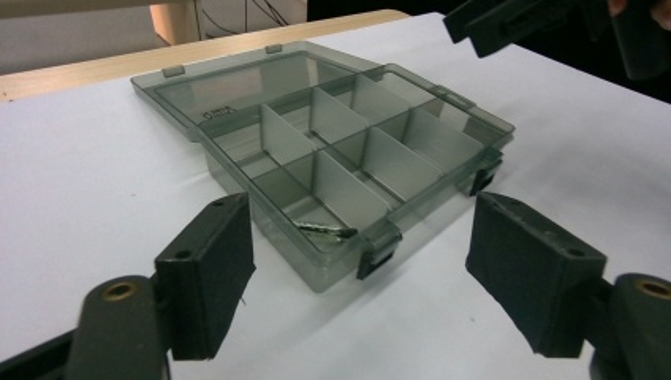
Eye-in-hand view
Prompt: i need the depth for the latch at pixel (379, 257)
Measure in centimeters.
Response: I'd say 18.4 centimeters.

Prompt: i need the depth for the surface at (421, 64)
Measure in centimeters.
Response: I'd say 43.5 centimeters.

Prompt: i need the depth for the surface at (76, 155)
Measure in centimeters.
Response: I'd say 24.6 centimeters.

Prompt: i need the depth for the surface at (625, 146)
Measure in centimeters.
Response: I'd say 34.5 centimeters.

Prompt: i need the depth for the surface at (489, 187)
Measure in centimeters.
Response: I'd say 27.4 centimeters.

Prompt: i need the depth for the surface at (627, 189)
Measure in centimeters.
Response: I'd say 29.5 centimeters.

